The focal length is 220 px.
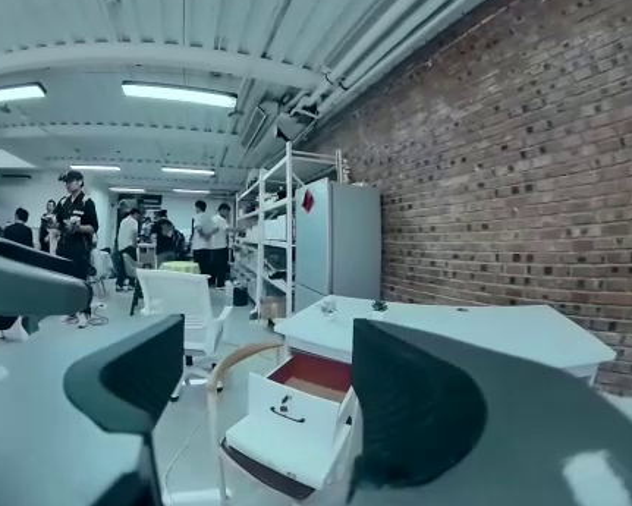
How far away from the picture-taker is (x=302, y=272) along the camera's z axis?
1.919 m

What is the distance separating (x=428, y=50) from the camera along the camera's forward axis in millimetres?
1192

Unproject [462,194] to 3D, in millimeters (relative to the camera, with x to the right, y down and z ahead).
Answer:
(926, -325, 1286)

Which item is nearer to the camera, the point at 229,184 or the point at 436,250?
the point at 436,250

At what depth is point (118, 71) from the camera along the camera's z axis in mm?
1281

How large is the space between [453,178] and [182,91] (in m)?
2.407

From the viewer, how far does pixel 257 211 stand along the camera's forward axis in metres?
2.962

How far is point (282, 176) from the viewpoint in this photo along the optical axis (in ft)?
8.614

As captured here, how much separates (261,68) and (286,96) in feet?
2.608

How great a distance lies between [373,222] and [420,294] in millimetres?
642

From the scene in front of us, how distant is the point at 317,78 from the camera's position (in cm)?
191.9

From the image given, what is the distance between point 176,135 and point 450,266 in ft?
13.437

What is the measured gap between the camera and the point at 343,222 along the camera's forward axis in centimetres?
163.6

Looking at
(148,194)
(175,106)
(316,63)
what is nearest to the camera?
(316,63)

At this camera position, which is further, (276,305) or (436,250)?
(276,305)

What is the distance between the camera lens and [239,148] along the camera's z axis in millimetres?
3669

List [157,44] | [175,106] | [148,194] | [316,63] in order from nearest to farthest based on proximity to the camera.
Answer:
[157,44], [316,63], [175,106], [148,194]

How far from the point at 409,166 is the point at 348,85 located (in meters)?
0.949

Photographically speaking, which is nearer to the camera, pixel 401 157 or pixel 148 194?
pixel 401 157

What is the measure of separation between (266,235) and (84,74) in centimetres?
311.0

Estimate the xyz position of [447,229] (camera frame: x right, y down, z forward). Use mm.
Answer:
(868, -127, 1409)

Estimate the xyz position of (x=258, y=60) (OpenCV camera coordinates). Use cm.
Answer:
(-46.7, -185.4, 159.8)

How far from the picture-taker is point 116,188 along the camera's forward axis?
3419mm
